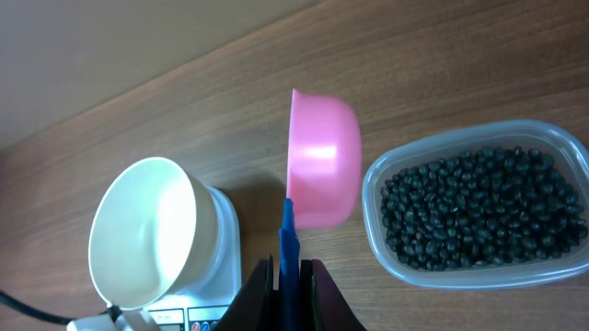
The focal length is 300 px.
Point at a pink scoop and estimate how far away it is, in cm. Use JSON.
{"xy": [324, 168], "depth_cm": 12.7}
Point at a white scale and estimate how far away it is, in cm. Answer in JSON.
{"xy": [189, 311], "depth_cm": 36.6}
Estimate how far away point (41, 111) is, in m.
0.65
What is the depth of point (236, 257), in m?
0.36
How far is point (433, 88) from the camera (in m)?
0.34
